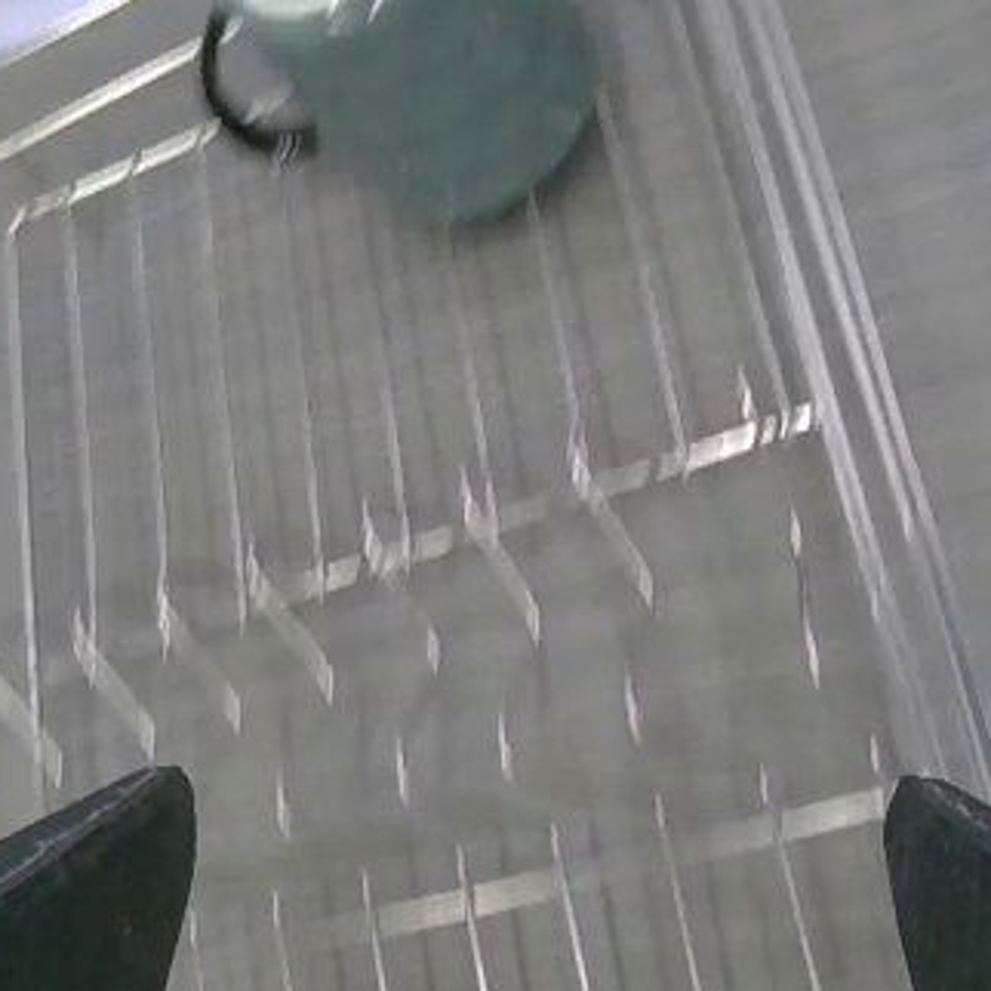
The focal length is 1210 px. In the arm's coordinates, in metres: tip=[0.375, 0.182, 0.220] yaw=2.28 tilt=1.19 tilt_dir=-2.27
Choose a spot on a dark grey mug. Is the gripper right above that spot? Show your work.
Dark grey mug: at (438, 56)
Going straight down, the gripper lands at: (823, 925)
Gap right in the image: about -0.073 m
Gap up in the image: about 0.228 m
Image right, in the arm's axes = (cos(yaw), sin(yaw)) = (cos(2.28), sin(2.28)) = (-0.651, 0.759)
Image up, in the arm's axes = (-sin(yaw), cos(yaw)) = (-0.759, -0.651)
Move = gap right * image right + gap up * image up = -0.073 * (-0.651, 0.759) + 0.228 * (-0.759, -0.651) = (-0.126, -0.204) m
Target = tip + move = (0.375, 0.182) + (-0.126, -0.204) = (0.249, -0.022) m
Length of the move = sqrt((-0.126)^2 + (-0.204)^2) = 0.240 m
Lined up (within 0.02 m)? 0.240 >= 0.02, so no
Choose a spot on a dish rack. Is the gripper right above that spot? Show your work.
Dish rack: at (500, 555)
Going straight down, the gripper lands at: (823, 925)
Gap right in the image: about -0.095 m
Gap up in the image: about 0.118 m
Image right, in the arm's axes = (cos(yaw), sin(yaw)) = (cos(2.28), sin(2.28)) = (-0.651, 0.759)
Image up, in the arm's axes = (-sin(yaw), cos(yaw)) = (-0.759, -0.651)
Move = gap right * image right + gap up * image up = -0.095 * (-0.651, 0.759) + 0.118 * (-0.759, -0.651) = (-0.028, -0.149) m
Target = tip + move = (0.375, 0.182) + (-0.028, -0.149) = (0.347, 0.033) m
Length of the move = sqrt((-0.028)^2 + (-0.149)^2) = 0.152 m
Lined up (within 0.02 m)? 0.152 >= 0.02, so no
